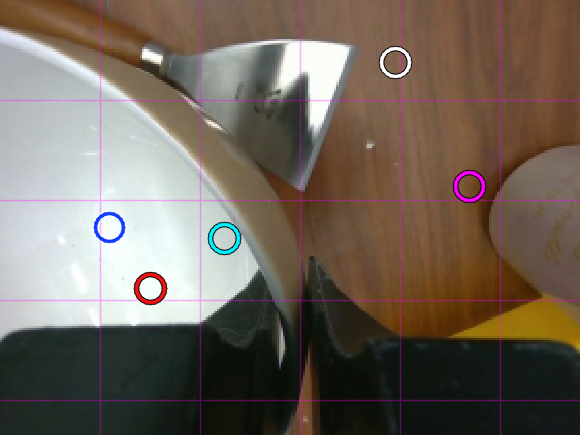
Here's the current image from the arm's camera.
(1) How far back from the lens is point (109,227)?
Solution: 18.7 cm
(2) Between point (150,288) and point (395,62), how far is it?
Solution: 18.8 cm
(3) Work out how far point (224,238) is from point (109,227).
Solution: 6.4 cm
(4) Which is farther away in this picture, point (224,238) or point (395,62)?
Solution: Point (395,62)
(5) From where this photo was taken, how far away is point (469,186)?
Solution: 22.7 cm
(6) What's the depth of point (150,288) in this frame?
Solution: 19.4 cm
